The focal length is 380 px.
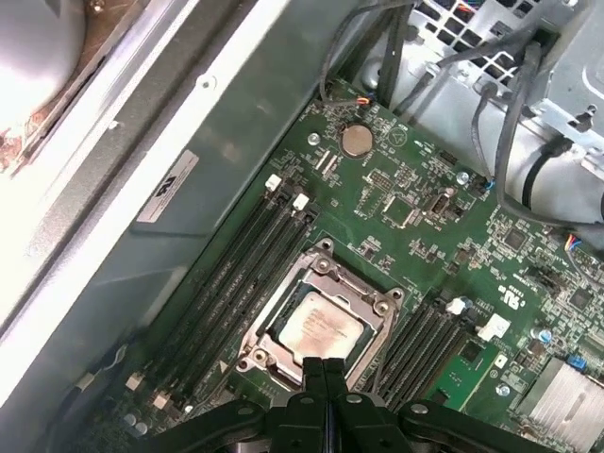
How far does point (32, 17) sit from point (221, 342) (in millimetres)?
227

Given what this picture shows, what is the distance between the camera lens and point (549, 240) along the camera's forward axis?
24.5 cm

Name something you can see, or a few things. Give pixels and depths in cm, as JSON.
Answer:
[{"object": "cpu cover", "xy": [280, 298], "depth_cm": 24.1}]

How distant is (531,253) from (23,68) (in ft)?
1.13

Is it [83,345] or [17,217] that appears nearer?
[83,345]

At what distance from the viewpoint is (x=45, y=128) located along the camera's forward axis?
264 millimetres

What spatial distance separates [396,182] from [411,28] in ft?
0.36

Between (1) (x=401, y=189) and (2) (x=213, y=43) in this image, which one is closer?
(2) (x=213, y=43)

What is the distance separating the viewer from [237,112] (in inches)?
5.85

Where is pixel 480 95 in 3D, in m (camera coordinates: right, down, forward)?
(0.122, -0.091, 0.250)

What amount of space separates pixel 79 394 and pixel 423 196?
0.754 feet

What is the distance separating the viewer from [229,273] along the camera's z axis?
238 mm

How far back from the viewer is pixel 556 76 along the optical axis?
0.538ft

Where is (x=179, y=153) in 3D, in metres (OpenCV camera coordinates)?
(-0.031, -0.020, 0.096)

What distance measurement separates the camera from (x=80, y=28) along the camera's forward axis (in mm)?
253

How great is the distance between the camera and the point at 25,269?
0.302 ft

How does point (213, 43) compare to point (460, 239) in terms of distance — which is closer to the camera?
point (213, 43)

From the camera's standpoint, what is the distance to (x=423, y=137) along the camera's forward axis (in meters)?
0.25
